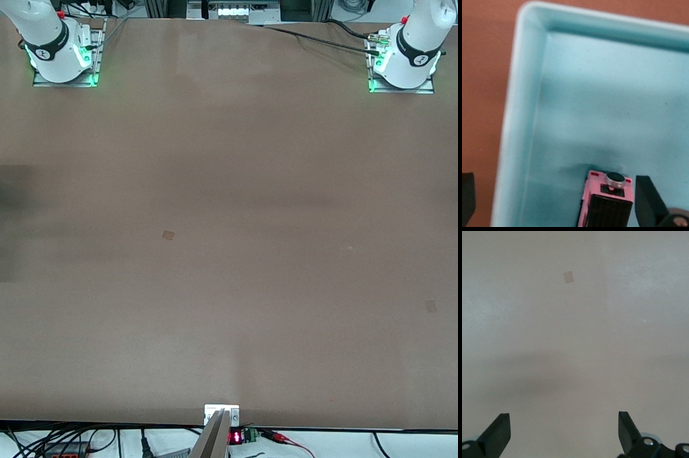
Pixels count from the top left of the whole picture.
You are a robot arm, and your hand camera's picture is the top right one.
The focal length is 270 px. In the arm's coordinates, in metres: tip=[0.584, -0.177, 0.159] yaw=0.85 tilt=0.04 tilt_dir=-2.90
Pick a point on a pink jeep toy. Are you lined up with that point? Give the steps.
Pink jeep toy: at (603, 216)
Going straight down, the gripper lands at: (568, 121)
Offset right in the image ≈ 0.036 m
Offset up in the image ≈ -0.085 m
Image right, in the arm's axes = (cos(yaw), sin(yaw)) = (cos(0.85), sin(0.85)) = (0.660, 0.751)
Image up, in the arm's axes = (-sin(yaw), cos(yaw)) = (-0.751, 0.660)
Move = offset right × image right + offset up × image up = 0.036 × (0.660, 0.751) + (-0.085) × (-0.751, 0.660) = (0.088, -0.029) m
New position = tip + move = (0.584, -0.177) + (0.088, -0.029) = (0.672, -0.206) m
Distance to move = √(0.088² + (-0.029)²) = 0.093 m
Lined up (within 0.02 m)? 0.093 ≥ 0.02, so no
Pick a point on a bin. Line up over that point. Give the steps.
Bin: at (516, 124)
Going straight down, the gripper lands at: (568, 121)
Offset right in the image ≈ -0.041 m
Offset up in the image ≈ 0.017 m
Image right, in the arm's axes = (cos(yaw), sin(yaw)) = (cos(0.85), sin(0.85)) = (0.660, 0.751)
Image up, in the arm's axes = (-sin(yaw), cos(yaw)) = (-0.751, 0.660)
Move = offset right × image right + offset up × image up = -0.041 × (0.660, 0.751) + 0.017 × (-0.751, 0.660) = (-0.040, -0.020) m
New position = tip + move = (0.584, -0.177) + (-0.040, -0.020) = (0.544, -0.197) m
Distance to move = √((-0.040)² + (-0.020)²) = 0.045 m
Lined up already (within 0.02 m)? 0.045 ≥ 0.02, so no
